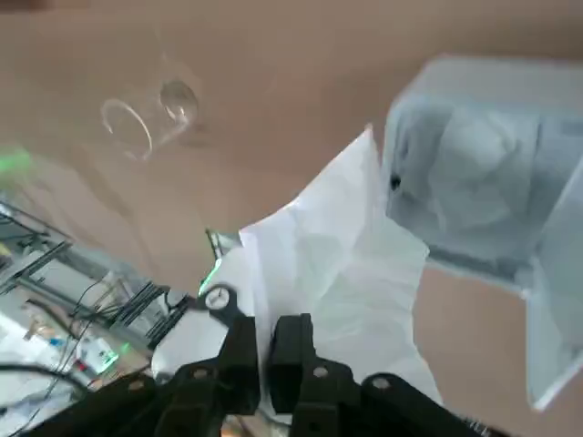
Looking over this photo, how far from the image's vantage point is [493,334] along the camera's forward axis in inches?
18.98

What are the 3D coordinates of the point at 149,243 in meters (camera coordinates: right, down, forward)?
(-0.332, 0.049, 0.807)

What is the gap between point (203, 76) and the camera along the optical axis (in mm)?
451

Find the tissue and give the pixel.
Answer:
(337,272)

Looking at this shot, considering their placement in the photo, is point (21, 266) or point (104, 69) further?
point (21, 266)

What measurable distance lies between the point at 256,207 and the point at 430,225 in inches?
11.33

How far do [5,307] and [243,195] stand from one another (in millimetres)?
2088

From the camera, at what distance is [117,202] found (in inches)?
30.08

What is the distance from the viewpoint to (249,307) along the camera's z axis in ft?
1.776

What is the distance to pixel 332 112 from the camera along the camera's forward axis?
1.299ft

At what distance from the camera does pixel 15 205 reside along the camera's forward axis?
108.3cm

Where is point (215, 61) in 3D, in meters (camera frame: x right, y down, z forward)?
(-0.096, -0.196, 0.428)

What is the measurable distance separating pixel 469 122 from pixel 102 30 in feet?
1.601

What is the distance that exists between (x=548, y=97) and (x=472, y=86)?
0.153 ft

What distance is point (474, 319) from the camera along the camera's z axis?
482 mm

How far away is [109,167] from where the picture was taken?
69.0 cm

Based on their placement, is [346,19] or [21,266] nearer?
[346,19]

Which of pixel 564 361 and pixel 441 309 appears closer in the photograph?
pixel 564 361
